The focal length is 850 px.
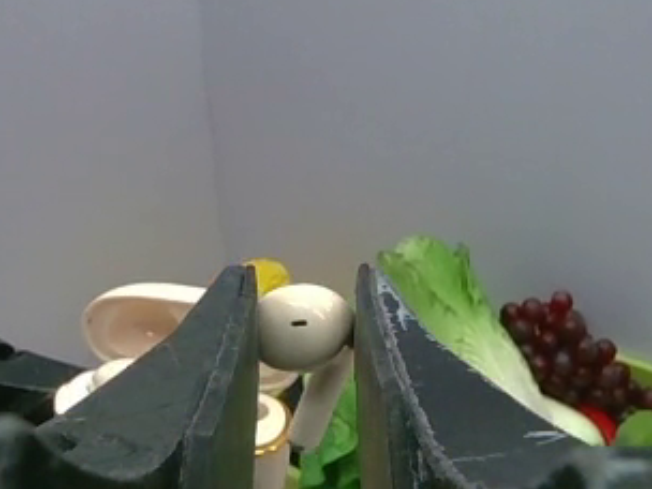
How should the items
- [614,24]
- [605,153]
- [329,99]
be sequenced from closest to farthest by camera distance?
[614,24]
[605,153]
[329,99]

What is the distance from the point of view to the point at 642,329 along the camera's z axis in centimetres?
75.8

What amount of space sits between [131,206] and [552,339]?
47.5 centimetres

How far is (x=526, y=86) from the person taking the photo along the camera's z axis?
2.409 ft

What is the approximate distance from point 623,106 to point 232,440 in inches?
26.07

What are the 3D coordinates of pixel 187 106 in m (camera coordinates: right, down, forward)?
(-0.160, -0.160, 0.965)

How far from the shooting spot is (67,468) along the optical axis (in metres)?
0.04

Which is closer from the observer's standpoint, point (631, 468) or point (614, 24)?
point (631, 468)

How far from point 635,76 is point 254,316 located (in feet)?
2.04

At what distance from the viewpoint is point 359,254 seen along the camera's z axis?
3.064 ft

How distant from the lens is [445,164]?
0.82m

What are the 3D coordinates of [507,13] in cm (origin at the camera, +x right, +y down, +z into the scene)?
(15.7, -20.0, 71.9)

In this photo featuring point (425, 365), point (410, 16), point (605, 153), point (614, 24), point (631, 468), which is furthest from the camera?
point (410, 16)

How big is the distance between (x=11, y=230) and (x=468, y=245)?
0.45 meters

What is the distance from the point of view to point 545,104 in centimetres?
73.0

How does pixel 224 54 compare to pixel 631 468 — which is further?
pixel 224 54

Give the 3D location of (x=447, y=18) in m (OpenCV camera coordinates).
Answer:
(0.110, -0.206, 0.757)

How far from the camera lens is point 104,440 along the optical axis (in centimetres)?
7.5

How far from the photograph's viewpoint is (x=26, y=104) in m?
0.80

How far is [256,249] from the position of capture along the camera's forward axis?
103.8 centimetres

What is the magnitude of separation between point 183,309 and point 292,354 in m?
0.06

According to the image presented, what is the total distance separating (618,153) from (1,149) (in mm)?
560
